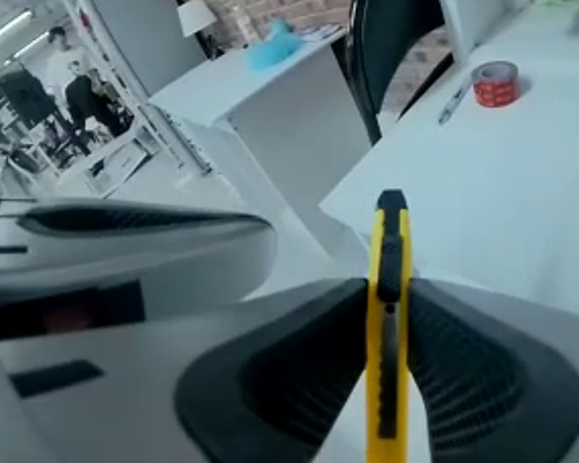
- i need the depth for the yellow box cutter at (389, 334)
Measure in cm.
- 11.5 centimeters or so.
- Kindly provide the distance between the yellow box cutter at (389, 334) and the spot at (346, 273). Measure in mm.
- roughly 1155 millimeters
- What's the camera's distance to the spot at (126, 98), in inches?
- 98.2 inches.
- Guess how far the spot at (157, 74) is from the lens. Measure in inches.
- Somewhere near 74.5 inches.
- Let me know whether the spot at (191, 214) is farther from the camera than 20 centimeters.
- Nope
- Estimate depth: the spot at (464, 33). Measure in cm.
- The depth is 36.3 centimeters.
